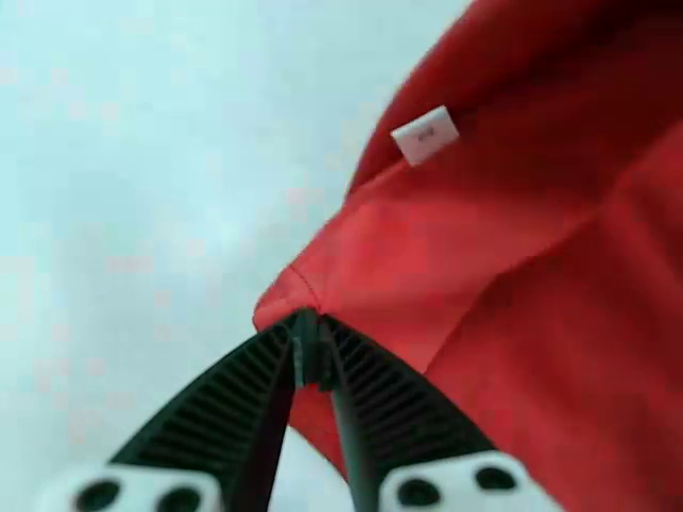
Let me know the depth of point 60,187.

0.23 m

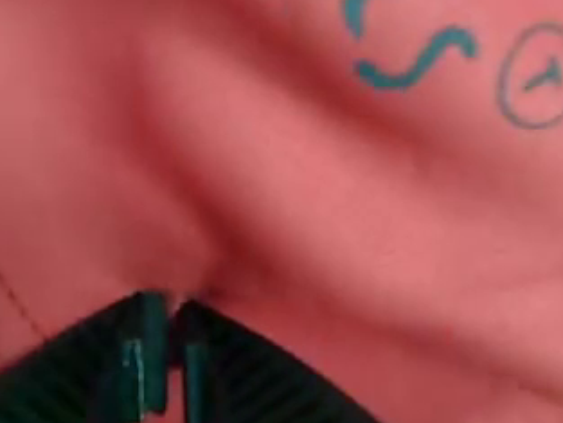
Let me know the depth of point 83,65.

0.12 m

